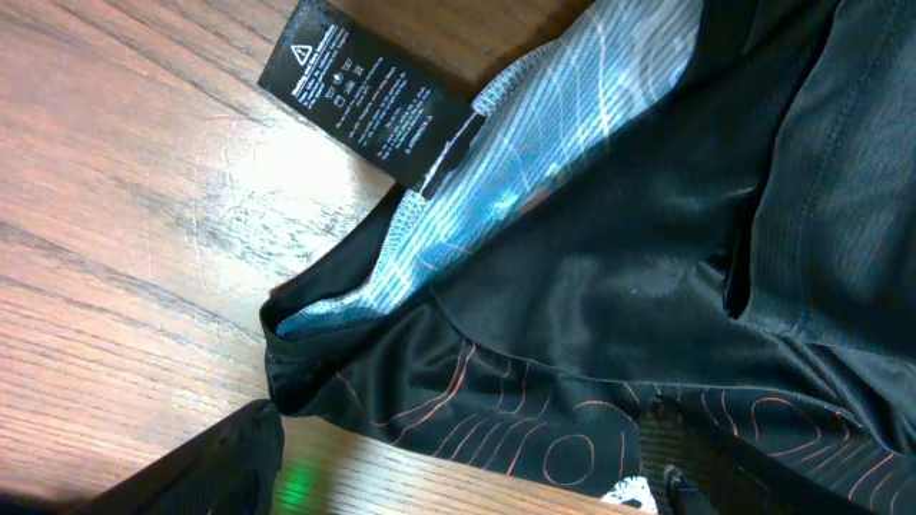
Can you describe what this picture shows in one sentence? A dark garment with a patterned band and a black care label sticking out lies on a wooden surface, with two dark gripper fingers at the bottom edge.
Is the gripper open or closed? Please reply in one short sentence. The gripper is open.
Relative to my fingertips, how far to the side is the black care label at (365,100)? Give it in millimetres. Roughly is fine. 27 millimetres left
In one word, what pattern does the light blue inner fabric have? Stripes
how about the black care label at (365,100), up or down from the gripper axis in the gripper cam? up
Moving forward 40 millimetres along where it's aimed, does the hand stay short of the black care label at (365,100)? yes
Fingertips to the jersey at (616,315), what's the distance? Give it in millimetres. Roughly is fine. 98 millimetres
